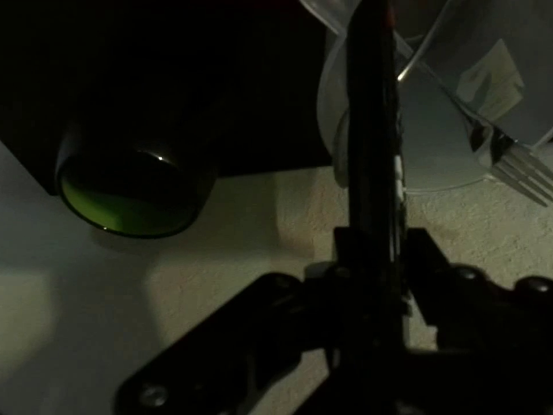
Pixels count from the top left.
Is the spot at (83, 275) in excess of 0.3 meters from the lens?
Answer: yep
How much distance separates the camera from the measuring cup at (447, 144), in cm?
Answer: 22.4 centimeters
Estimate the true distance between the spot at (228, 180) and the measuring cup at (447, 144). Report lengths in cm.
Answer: 23.4 centimeters
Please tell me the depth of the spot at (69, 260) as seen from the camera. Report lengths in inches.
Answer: 15.1 inches
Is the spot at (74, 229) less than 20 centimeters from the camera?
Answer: nope
